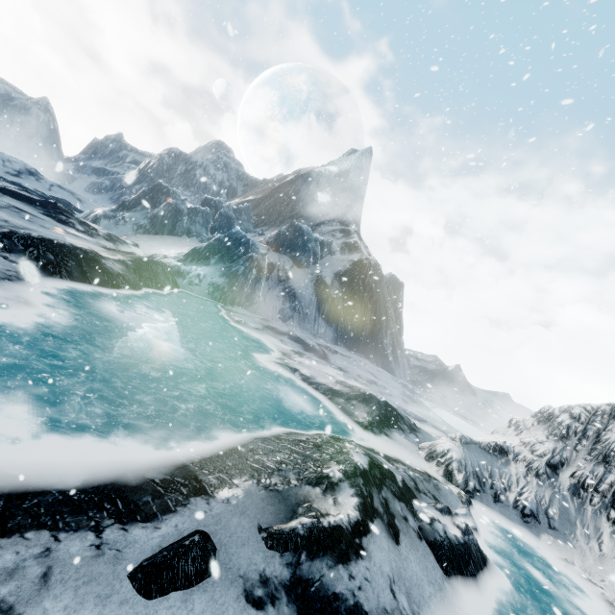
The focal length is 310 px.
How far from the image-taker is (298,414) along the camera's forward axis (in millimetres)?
9484

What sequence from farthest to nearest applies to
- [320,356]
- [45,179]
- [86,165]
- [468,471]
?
[86,165] > [45,179] > [320,356] > [468,471]

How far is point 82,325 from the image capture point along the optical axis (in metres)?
8.13

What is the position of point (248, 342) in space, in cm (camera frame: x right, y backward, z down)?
(-295, -1535, 175)

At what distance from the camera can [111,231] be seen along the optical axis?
93.1ft

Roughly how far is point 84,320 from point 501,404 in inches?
2413

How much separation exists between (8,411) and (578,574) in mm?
12270

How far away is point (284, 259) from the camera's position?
31.7 metres

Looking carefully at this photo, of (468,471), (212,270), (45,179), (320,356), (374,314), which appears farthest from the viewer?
(45,179)

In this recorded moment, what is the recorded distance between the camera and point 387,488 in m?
5.62

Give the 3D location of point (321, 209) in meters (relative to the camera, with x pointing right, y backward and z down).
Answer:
(2.22, -48.91, -15.51)

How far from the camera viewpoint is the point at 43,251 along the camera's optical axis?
1059 cm

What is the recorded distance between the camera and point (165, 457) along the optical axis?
15.4ft

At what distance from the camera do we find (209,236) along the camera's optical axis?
116ft

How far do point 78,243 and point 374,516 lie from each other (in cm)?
1874

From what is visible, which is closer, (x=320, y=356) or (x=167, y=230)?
(x=320, y=356)

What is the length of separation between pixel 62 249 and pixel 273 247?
22151mm

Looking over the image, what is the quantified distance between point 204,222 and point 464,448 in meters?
36.4

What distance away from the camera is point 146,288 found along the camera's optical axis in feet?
50.3

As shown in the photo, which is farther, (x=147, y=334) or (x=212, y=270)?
(x=212, y=270)

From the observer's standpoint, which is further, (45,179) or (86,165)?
(86,165)

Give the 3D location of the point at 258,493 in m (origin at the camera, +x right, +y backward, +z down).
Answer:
(-0.70, -4.32, 2.61)

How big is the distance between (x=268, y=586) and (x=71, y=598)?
71.4 inches
